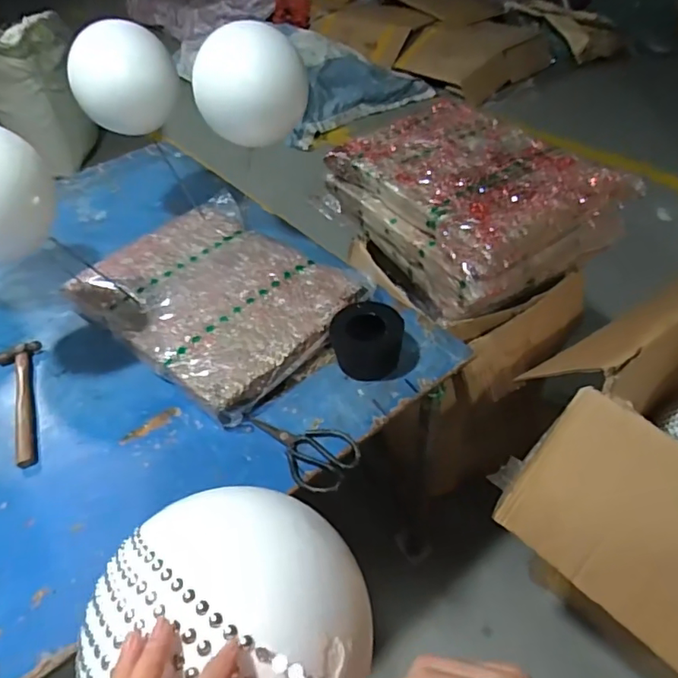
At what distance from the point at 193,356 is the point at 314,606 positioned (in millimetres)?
608

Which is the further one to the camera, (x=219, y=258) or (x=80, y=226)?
(x=80, y=226)

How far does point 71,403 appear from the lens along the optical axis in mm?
916

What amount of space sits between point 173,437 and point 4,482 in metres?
0.261

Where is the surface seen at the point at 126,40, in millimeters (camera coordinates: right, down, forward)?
(-420, -590, 1059)

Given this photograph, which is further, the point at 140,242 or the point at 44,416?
the point at 140,242

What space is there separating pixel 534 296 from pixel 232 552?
0.897 m

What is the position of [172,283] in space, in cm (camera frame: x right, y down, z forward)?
(-32.1, -10.6, 103.1)

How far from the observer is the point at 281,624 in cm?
31.2

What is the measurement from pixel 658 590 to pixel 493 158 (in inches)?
32.57

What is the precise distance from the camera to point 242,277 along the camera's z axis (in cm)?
102.3

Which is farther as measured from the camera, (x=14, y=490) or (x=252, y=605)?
(x=14, y=490)

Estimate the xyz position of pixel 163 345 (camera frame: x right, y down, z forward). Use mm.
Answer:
(-297, 11, 907)

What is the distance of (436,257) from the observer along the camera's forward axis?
1.006 meters

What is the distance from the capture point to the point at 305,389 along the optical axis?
2.866 ft

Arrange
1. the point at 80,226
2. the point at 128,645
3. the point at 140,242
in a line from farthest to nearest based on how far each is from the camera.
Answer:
the point at 80,226 > the point at 140,242 > the point at 128,645

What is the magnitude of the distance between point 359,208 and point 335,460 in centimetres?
66.5

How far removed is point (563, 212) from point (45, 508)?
986 millimetres

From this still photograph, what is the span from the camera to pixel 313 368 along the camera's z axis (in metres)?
0.909

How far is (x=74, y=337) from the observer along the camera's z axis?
3.439 feet

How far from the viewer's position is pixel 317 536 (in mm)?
374

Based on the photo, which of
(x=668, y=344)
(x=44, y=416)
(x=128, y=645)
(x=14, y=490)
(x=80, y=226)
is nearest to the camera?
(x=128, y=645)

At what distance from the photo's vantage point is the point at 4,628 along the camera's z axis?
655 mm
